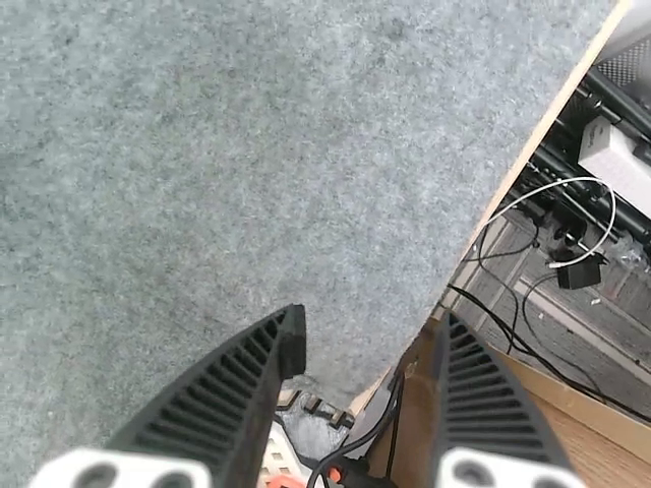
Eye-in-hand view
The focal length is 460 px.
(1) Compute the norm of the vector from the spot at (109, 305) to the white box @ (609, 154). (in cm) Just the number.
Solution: 91.0
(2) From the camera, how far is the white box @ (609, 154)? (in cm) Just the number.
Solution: 86.4
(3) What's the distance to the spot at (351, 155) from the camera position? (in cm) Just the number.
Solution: 25.5
